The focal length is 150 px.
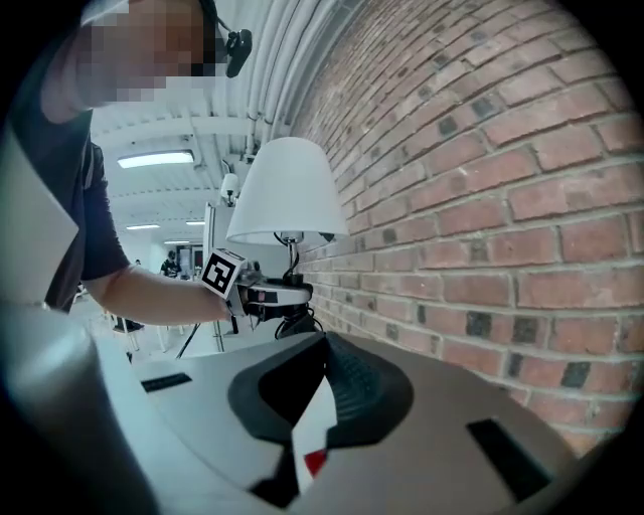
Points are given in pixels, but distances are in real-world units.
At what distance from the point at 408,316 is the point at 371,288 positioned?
0.433ft

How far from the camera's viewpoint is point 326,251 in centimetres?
67.1

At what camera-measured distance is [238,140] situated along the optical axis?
1.721 metres

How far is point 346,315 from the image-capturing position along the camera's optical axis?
537 millimetres

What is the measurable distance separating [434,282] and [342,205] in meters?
0.398

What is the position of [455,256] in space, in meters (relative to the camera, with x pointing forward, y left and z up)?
(0.217, -0.227, 0.000)

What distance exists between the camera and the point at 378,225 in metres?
0.387

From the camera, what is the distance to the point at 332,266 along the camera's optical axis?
0.627 meters

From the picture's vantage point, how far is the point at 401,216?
1.046 ft

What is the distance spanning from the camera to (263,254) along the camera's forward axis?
974 mm

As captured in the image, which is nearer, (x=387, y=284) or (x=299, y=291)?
(x=299, y=291)

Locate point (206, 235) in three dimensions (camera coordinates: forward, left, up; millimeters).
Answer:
(820, 743, 133)

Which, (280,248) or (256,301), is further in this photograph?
(280,248)

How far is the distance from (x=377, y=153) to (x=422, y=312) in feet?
1.367

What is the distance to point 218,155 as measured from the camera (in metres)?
1.915

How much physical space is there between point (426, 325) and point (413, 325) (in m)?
0.033

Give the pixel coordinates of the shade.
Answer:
(286, 191)

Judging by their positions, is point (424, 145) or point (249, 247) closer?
point (424, 145)
